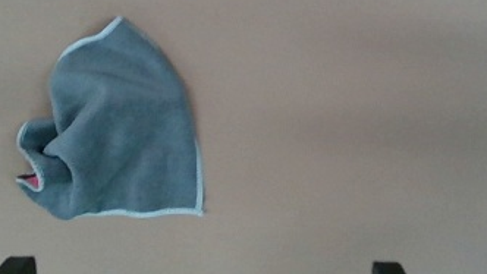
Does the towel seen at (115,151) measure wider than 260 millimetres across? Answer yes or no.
No
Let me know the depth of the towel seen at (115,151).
About 583 millimetres.
